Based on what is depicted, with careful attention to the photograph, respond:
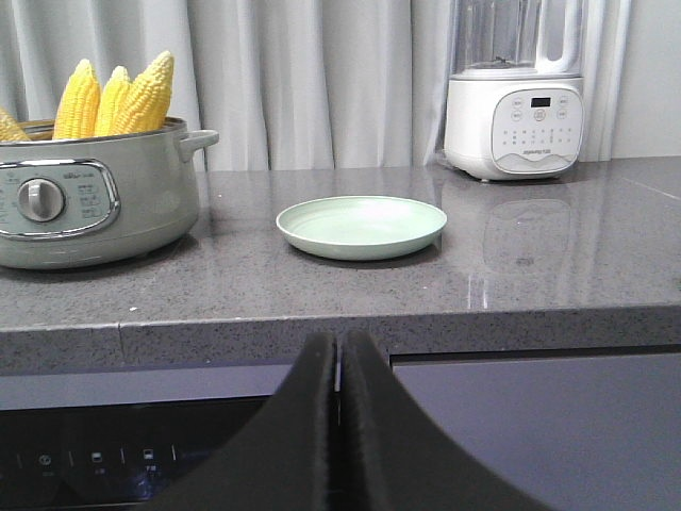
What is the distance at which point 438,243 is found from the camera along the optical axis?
0.60m

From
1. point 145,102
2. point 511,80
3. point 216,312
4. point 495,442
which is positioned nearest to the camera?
point 216,312

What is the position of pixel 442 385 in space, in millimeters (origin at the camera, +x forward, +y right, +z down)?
(478, 91, 133)

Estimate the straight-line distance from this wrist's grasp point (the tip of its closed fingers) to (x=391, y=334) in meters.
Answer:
0.33

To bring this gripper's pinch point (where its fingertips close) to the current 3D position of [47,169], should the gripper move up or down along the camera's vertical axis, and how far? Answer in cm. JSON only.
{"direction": "up", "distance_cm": 9.3}

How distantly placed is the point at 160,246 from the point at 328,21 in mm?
584

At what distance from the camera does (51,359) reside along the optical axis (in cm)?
43.9

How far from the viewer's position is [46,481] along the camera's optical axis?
1.620 feet

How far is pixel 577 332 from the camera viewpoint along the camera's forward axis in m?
0.46

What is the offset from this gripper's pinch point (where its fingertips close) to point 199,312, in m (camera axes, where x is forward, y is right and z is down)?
(0.330, -0.121, 0.033)

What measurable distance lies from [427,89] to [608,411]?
0.68m

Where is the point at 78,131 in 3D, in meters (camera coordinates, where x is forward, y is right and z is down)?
(0.629, -0.312, -0.128)

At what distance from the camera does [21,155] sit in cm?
47.8

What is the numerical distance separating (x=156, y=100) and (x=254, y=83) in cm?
46.0

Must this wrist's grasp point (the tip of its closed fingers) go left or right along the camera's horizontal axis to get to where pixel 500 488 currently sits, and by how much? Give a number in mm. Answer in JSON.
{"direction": "right", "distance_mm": 19}

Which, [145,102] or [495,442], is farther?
[145,102]

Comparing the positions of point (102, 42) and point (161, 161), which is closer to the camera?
point (161, 161)

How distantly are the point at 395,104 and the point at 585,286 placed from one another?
24.05 inches

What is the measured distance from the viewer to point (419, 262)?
54.7 centimetres

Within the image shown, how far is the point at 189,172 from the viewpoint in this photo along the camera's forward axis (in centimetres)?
59.5

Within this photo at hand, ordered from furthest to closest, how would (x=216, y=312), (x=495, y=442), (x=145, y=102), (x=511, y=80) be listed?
(x=511, y=80) > (x=145, y=102) > (x=495, y=442) > (x=216, y=312)

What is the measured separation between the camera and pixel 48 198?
479 mm

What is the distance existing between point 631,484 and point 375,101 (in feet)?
2.41

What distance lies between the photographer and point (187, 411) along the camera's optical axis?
0.48 m

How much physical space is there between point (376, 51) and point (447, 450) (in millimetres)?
982

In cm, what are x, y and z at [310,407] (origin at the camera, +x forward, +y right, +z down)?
(8.4, -0.5, 2.7)

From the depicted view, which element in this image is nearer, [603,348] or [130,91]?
[603,348]
